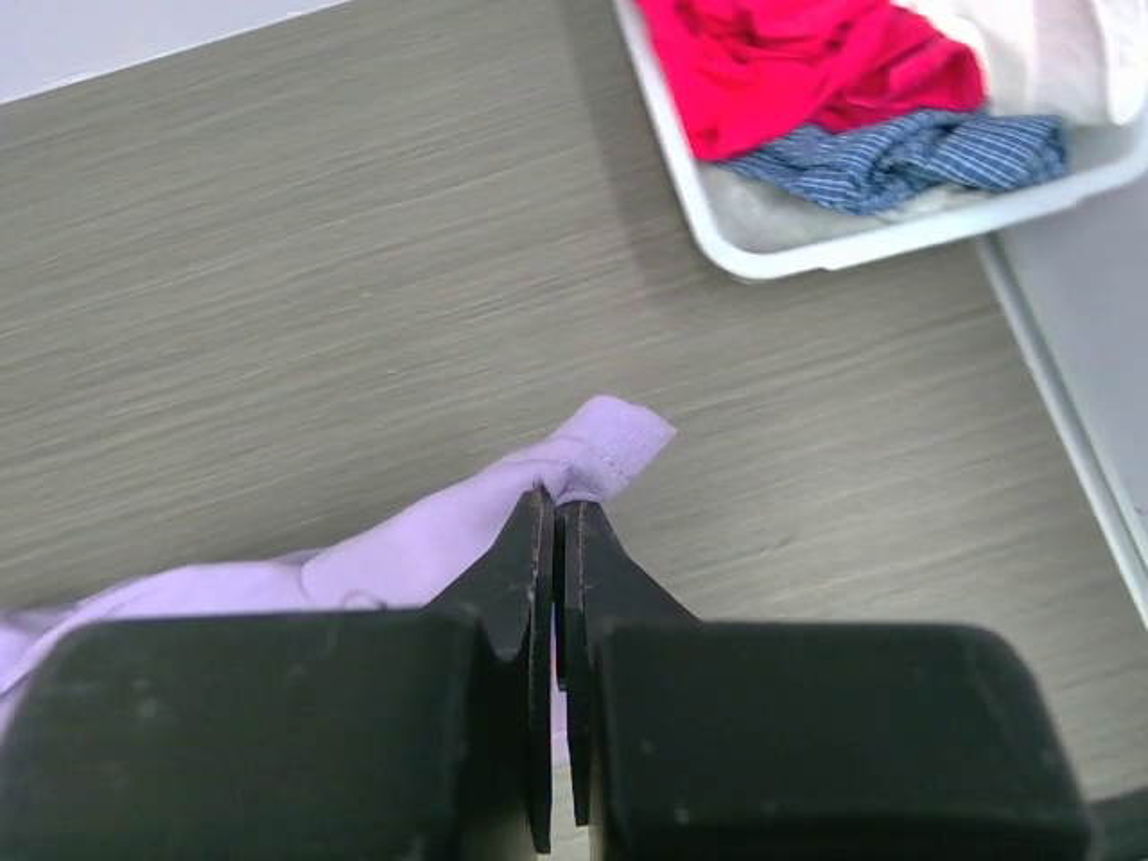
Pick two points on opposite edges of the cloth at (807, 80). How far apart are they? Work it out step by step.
Actual size ≈ 16.8 cm
Opposite edges: (668, 80), (982, 80)
Apparent size = 982 - 668 = 314 px
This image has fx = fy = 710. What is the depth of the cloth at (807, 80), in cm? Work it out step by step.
Depth = focal length · actual size / apparent size = 710 · 16.8 / 314 = 38.0 cm
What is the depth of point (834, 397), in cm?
46.4
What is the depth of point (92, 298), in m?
0.531
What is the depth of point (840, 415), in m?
0.461
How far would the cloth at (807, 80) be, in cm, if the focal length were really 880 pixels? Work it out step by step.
Depth = focal length · actual size / apparent size = 880 · 16.8 / 314 = 47.1 cm
